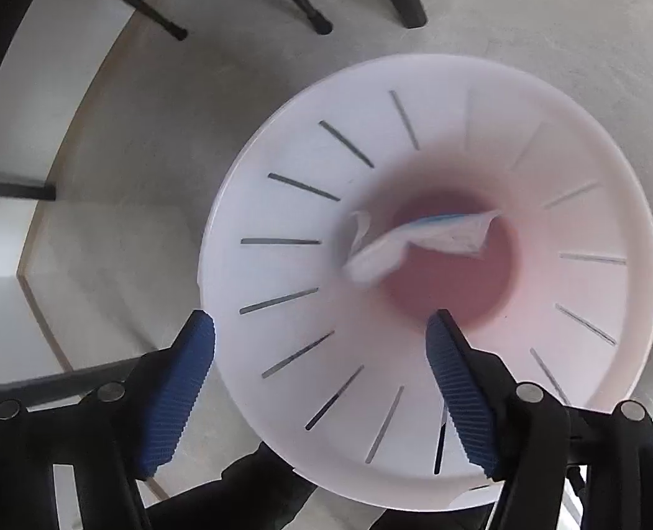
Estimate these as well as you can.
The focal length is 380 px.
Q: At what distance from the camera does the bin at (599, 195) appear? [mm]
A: 183
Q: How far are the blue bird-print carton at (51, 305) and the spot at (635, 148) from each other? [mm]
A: Not in view.
